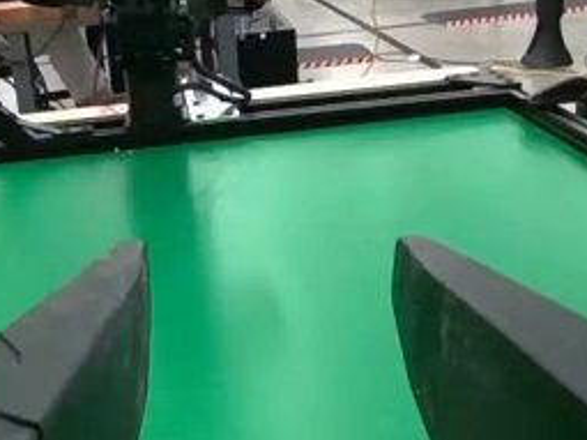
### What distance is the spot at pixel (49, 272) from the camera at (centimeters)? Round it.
53 cm.

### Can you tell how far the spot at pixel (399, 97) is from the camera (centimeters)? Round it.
84 cm.

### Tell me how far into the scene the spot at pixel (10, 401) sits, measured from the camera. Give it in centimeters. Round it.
6 cm.

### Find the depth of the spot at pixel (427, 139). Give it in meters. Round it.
0.75 m.

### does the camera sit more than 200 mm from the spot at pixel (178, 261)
Yes.

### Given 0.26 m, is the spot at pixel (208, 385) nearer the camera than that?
No.

